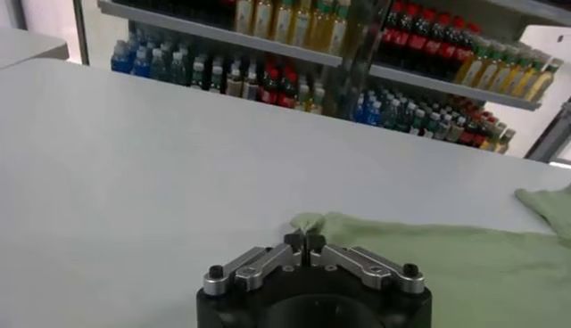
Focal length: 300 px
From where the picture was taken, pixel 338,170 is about 322 millimeters away.
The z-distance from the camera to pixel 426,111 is 1366 millimeters.
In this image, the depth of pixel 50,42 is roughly 412 millimeters.
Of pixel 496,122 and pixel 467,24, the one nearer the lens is pixel 467,24.
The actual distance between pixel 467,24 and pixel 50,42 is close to 1401 millimeters.
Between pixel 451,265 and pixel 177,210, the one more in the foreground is pixel 177,210.
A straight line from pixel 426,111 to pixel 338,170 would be 1234 millimeters long.
